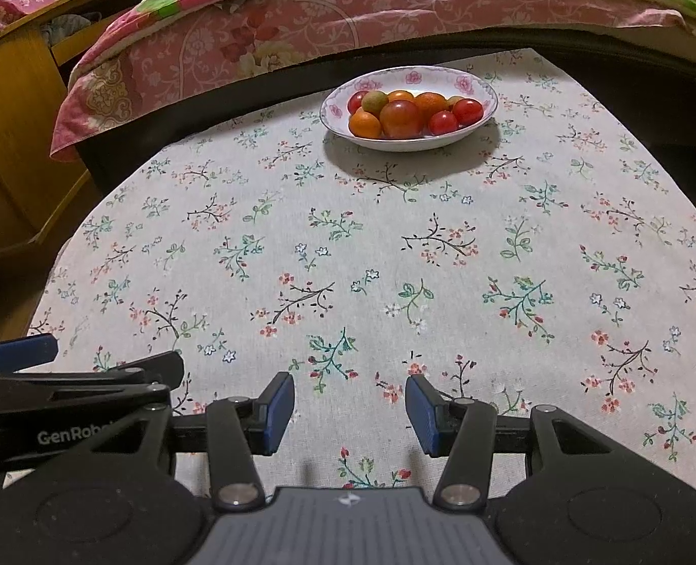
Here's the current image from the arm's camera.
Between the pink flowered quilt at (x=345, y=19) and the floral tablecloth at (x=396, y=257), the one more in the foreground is the floral tablecloth.
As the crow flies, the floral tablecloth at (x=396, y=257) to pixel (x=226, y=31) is 384 mm.
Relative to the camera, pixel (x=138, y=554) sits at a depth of 36 mm.
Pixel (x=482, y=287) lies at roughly 236 mm from the camera.
